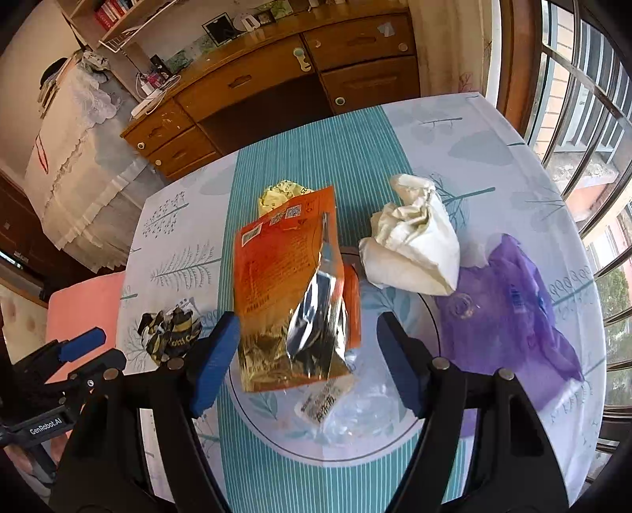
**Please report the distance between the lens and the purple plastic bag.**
12.1 cm

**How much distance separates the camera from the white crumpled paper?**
14.6 cm

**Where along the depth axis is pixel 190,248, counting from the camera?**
31.0 cm

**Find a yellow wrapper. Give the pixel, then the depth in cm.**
281,193, 22.4 cm

